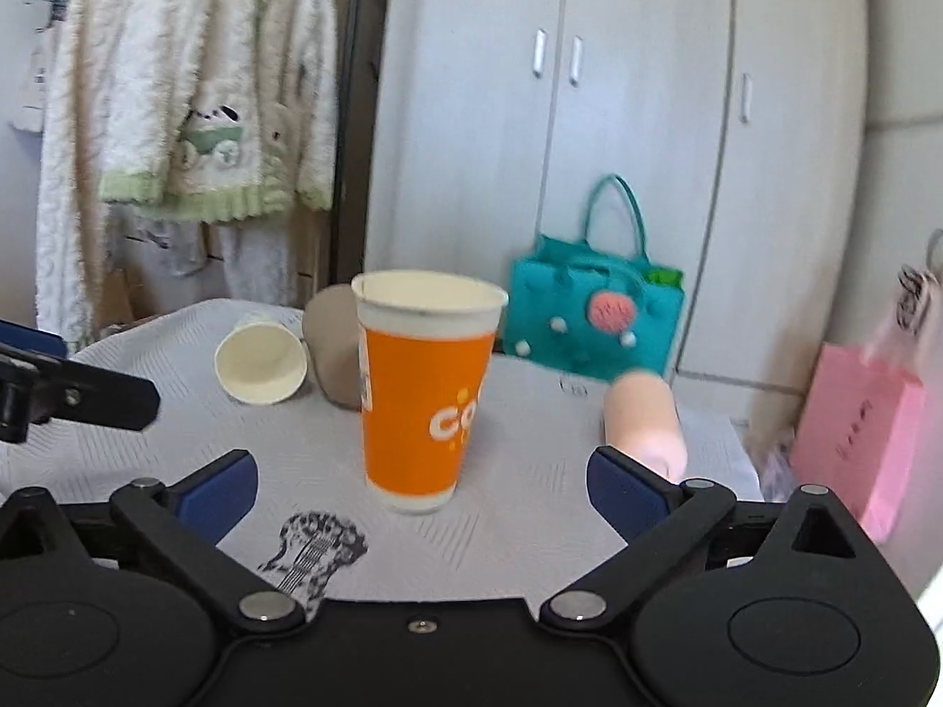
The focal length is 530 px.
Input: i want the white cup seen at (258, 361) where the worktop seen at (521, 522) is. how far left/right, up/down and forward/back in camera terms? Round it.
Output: 19 centimetres to the right, 10 centimetres down, 9 centimetres back
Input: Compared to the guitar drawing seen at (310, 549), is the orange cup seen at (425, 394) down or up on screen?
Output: Up
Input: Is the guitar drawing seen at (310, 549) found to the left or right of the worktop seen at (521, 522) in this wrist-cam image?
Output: Left
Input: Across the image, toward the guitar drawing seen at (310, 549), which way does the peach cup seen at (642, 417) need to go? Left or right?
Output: Left
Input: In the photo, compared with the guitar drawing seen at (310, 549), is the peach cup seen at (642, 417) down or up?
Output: Up
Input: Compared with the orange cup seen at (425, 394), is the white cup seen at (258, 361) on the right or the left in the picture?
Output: Left
